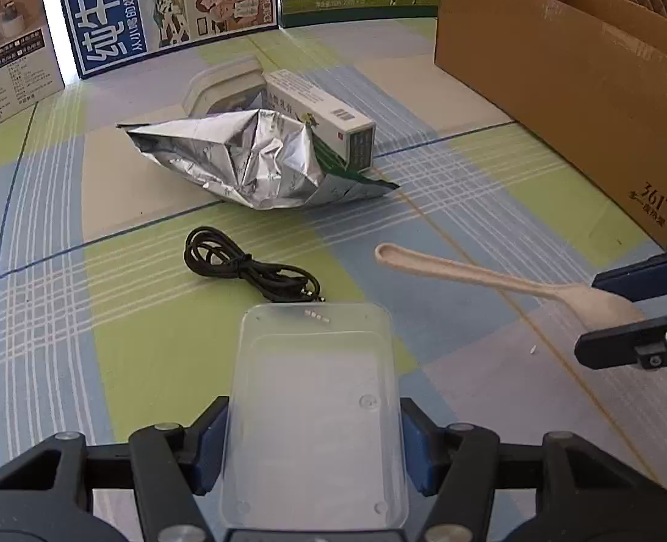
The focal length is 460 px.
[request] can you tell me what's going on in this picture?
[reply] a gripper is holding a clear plastic container over a table with a checked cloth, while another gripper at the right holds a beige spoon, with a cable, a foil bag and some boxes around.
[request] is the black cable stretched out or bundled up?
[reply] it's coiled up into a neat bundle.
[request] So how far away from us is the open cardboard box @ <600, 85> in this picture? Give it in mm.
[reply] 282
